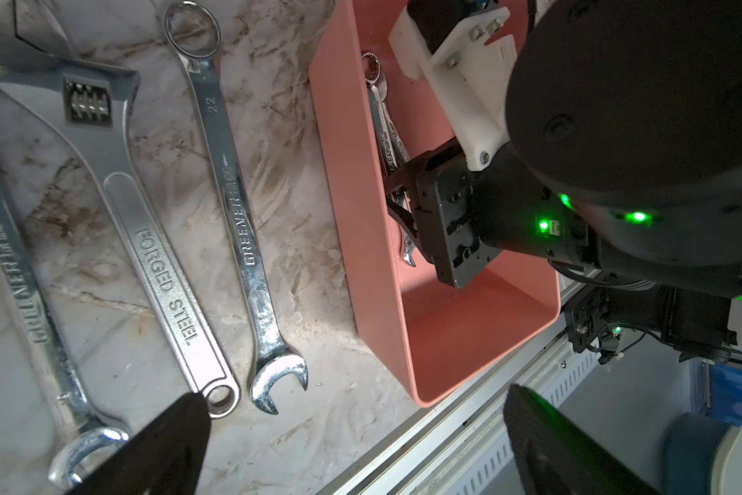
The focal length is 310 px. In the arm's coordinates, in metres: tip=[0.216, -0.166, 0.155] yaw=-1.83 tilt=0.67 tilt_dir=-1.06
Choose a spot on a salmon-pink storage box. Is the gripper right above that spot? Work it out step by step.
Salmon-pink storage box: at (437, 330)
Where the gripper would land: (258, 303)
Error right in the picture ~ 0.141 m
Error up in the picture ~ -0.034 m
Picture right, in the arm's axes = (cos(yaw), sin(yaw)) = (cos(-1.83), sin(-1.83)) = (-0.256, -0.967)
Picture up, in the arm's axes = (-sin(yaw), cos(yaw)) = (0.967, -0.256)
Move = error right * picture right + error up * picture up = 0.141 * (-0.256, -0.967) + (-0.034) * (0.967, -0.256) = (-0.069, -0.128) m
New position = tip + move = (0.216, -0.166) + (-0.069, -0.128) = (0.147, -0.294) m
Distance to move = sqrt((-0.069)**2 + (-0.128)**2) = 0.145 m
Lined up (within 0.02 m)? 0.145 >= 0.02, so no
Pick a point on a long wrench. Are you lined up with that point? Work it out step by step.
Long wrench: at (88, 432)
Where the gripper would land: (258, 303)
Error right in the picture ~ -0.095 m
Error up in the picture ~ -0.059 m
Picture right, in the arm's axes = (cos(yaw), sin(yaw)) = (cos(-1.83), sin(-1.83)) = (-0.256, -0.967)
Picture up, in the arm's axes = (-sin(yaw), cos(yaw)) = (0.967, -0.256)
Move = error right * picture right + error up * picture up = -0.095 * (-0.256, -0.967) + (-0.059) * (0.967, -0.256) = (-0.033, 0.107) m
New position = tip + move = (0.216, -0.166) + (-0.033, 0.107) = (0.183, -0.059) m
Distance to move = sqrt((-0.033)**2 + 0.107**2) = 0.112 m
Lined up (within 0.02 m)? 0.112 >= 0.02, so no
